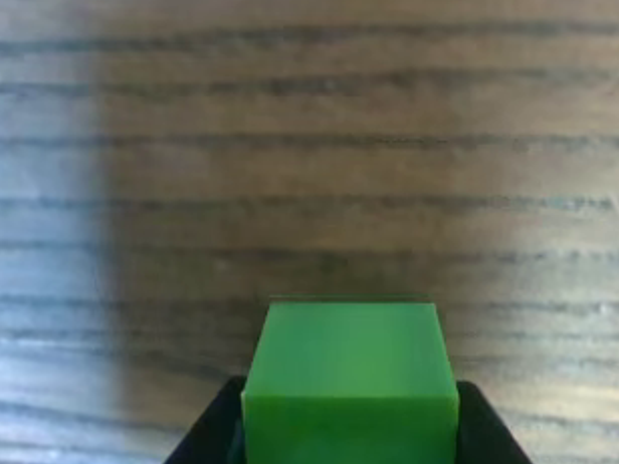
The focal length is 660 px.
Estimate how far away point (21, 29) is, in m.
0.094
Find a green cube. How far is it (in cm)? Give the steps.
Location: (352, 388)
Opposite edges: (246, 432), (455, 432)
Apparent span = 455 - 246 = 209 px
True span ≈ 2.4 cm
Distance = focal length · true span / apparent span = 660 · 2.4 / 209 = 7.6 cm
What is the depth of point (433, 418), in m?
0.075
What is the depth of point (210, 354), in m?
0.106
